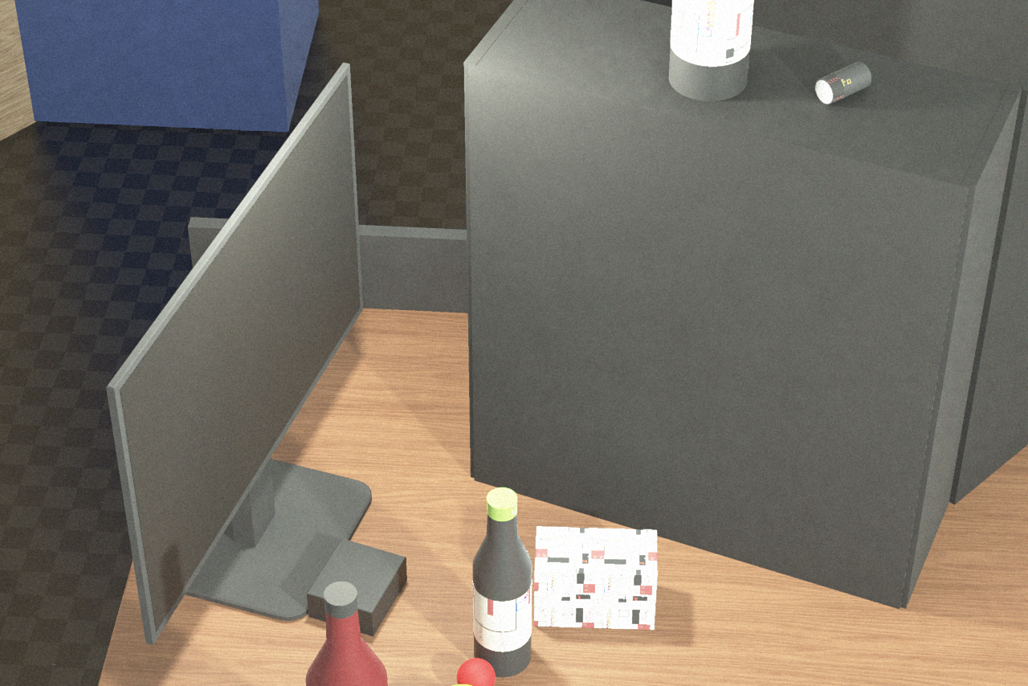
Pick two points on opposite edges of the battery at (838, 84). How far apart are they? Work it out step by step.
Physical span: about 5.6 cm
Opposite edges: (817, 94), (869, 71)
Apparent span = sqrt((869 - 817)^2 + (94 - 71)^2) = 57 px
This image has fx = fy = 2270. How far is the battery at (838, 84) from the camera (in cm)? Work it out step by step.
Distance = focal length * physical span / apparent span = 2270 * 5.6 / 57 = 223.0 cm
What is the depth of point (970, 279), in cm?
221.1
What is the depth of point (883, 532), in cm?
237.7
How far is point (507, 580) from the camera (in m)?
2.272
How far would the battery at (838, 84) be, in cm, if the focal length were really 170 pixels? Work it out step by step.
Distance = focal length * physical span / apparent span = 170 * 5.6 / 57 = 16.7 cm
